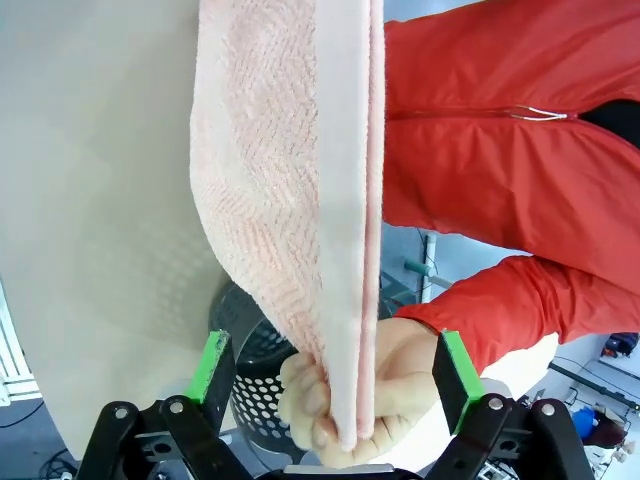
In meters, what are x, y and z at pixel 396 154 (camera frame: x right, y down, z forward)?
(0.116, -0.142, 0.538)

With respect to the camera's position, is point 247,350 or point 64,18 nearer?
point 64,18

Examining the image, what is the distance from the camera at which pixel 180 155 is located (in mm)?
483

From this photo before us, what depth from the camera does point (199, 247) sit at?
529mm

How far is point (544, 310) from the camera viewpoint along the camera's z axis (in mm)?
402

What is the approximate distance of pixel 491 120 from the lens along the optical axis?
39.9cm

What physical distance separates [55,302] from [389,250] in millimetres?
1745

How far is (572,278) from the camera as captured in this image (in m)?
0.41

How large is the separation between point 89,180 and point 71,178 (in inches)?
1.08

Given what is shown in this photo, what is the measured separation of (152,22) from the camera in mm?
408

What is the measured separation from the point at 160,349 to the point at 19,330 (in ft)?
0.79

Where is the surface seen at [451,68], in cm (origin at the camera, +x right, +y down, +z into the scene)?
(17.6, -24.1, 42.7)

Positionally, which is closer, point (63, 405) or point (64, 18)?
point (64, 18)

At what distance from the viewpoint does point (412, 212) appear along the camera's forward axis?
0.60m

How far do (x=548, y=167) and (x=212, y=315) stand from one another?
526 mm

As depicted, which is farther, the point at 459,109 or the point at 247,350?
the point at 247,350

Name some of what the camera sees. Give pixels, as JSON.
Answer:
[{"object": "basket", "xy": [251, 350]}, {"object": "towel", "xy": [281, 150]}]

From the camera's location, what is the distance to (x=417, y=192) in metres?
0.54
